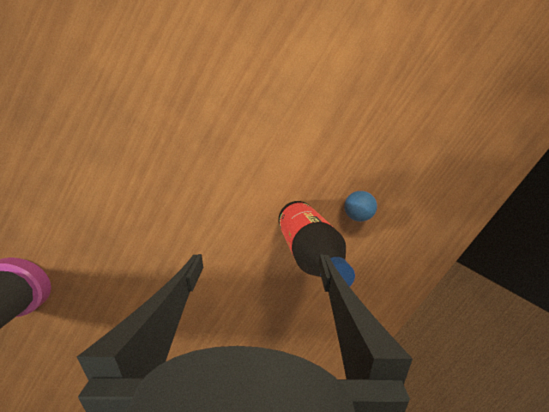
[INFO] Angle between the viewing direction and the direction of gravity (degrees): 17
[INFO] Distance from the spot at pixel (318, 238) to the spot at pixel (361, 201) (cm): 13.6
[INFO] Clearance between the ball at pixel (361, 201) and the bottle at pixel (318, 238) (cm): 4.6
